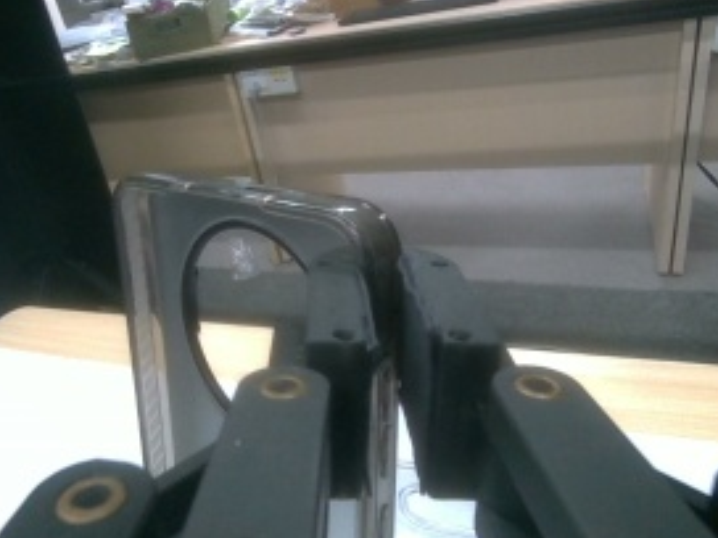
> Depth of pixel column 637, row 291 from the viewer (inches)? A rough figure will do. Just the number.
63
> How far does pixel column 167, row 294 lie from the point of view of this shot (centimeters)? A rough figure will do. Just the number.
14
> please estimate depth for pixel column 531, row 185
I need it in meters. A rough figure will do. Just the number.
2.30
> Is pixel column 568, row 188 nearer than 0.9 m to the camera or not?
No
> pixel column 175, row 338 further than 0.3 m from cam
No
